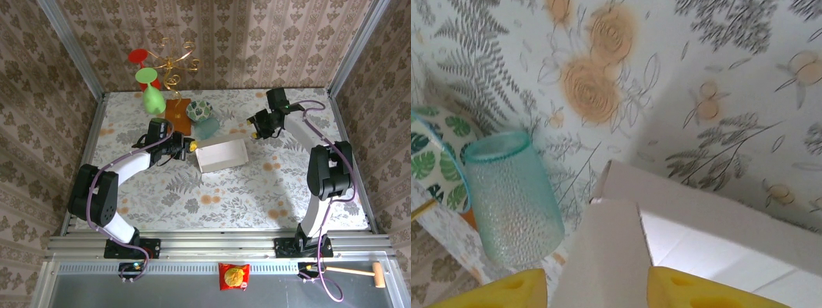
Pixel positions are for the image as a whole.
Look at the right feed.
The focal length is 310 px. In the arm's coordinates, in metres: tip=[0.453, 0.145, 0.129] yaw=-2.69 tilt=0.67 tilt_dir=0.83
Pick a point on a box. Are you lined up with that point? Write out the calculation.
Box: at (716, 228)
Going straight down, the gripper lands at: (718, 124)
Gap right in the picture ≈ 0.021 m
Gap up in the picture ≈ -0.030 m
Picture right, in the arm's axes = (cos(yaw), sin(yaw)) = (cos(-2.69), sin(-2.69)) = (-0.900, -0.436)
Picture up, in the arm's axes = (-sin(yaw), cos(yaw)) = (0.436, -0.900)
Move = gap right × picture right + gap up × picture up = 0.021 × (-0.900, -0.436) + (-0.030) × (0.436, -0.900) = (-0.032, 0.018) m
New position = tip + move = (0.453, 0.145) + (-0.032, 0.018) = (0.421, 0.163) m
Length of the move = √((-0.032)² + 0.018²) = 0.037 m
Lined up (within 0.02 m)? 0.037 ≥ 0.02, so no
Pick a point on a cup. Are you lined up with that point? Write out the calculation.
Cup: at (513, 205)
Going straight down, the gripper lands at: (718, 124)
Gap right in the picture ≈ -0.122 m
Gap up in the picture ≈ -0.086 m
Picture right, in the arm's axes = (cos(yaw), sin(yaw)) = (cos(-2.69), sin(-2.69)) = (-0.900, -0.436)
Picture up, in the arm's axes = (-sin(yaw), cos(yaw)) = (0.436, -0.900)
Move = gap right × picture right + gap up × picture up = -0.122 × (-0.900, -0.436) + (-0.086) × (0.436, -0.900) = (0.072, 0.131) m
New position = tip + move = (0.453, 0.145) + (0.072, 0.131) = (0.525, 0.276) m
Length of the move = √(0.072² + 0.131²) = 0.149 m
Lined up (within 0.02 m)? 0.149 ≥ 0.02, so no
